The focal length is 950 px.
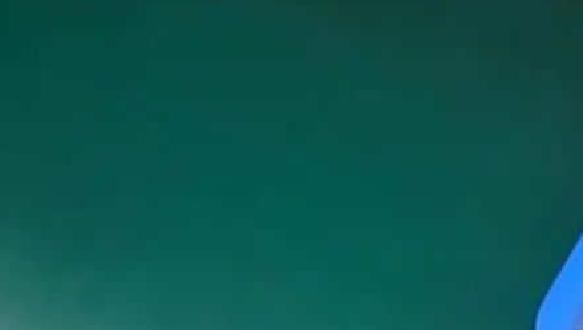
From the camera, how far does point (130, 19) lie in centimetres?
64.5

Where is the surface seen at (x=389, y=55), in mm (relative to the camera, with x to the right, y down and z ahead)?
(65, -74, 640)

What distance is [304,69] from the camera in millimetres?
635

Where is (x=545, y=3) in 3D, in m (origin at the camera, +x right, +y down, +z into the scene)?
(0.159, -0.102, 0.606)

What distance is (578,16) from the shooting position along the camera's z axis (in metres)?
0.594

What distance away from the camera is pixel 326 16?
656 millimetres

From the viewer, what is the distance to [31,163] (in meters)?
0.612

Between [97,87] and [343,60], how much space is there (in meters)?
0.166

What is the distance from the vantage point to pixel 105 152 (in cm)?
62.0

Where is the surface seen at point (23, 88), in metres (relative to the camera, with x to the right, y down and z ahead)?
(-0.178, -0.051, 0.617)

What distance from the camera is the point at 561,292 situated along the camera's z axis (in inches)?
17.32

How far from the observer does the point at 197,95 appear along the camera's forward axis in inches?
24.44

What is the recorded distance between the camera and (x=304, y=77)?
0.628 metres
